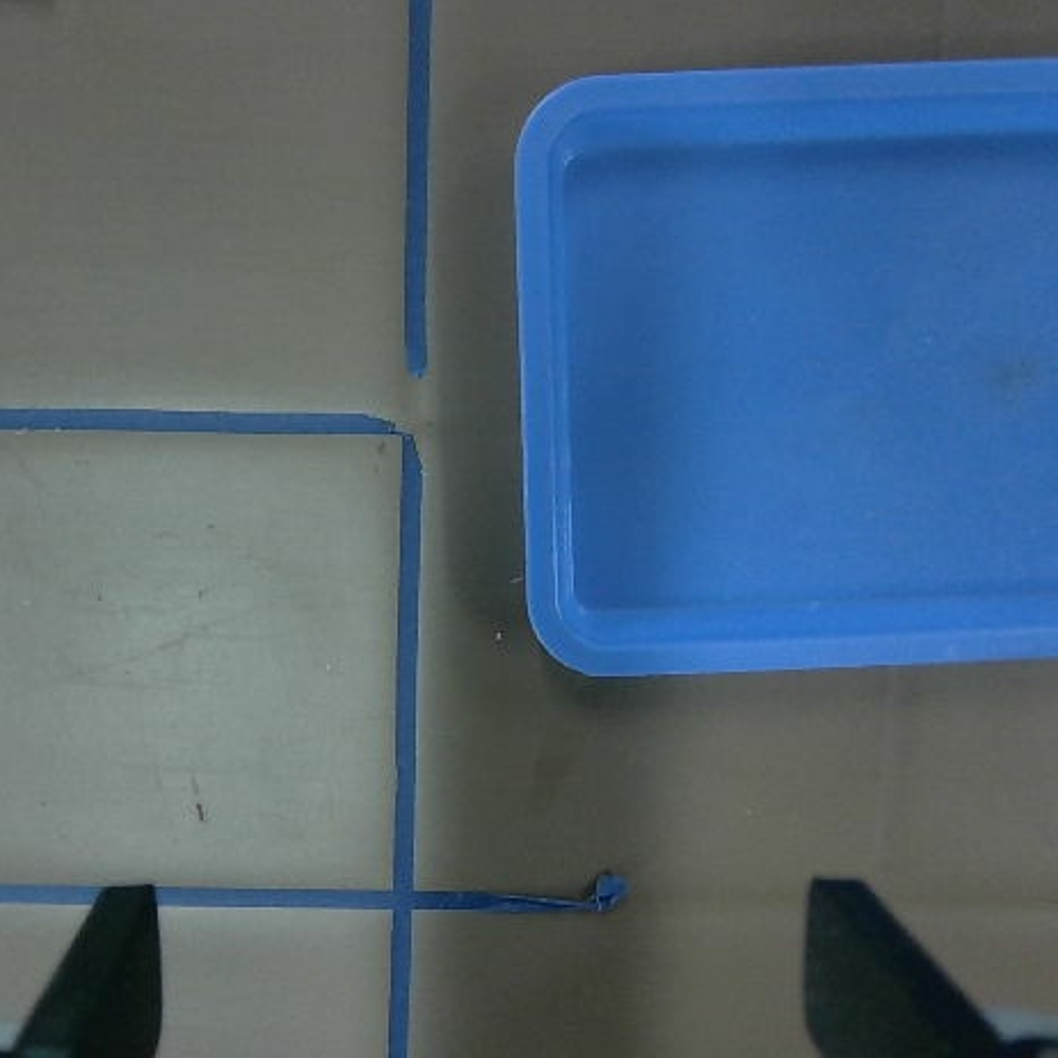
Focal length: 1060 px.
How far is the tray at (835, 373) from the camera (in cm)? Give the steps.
Real span ≈ 26.5 cm
Edge pixels: (820, 67), (838, 666)
Apparent span = sqrt((838 - 820)^2 + (666 - 67)^2) = 599 px
Distance from the camera = focal length * real span / apparent span = 1060 * 26.5 / 599 = 46.9 cm
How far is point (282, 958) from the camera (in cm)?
54.2
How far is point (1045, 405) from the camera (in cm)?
50.2
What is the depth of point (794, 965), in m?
0.541
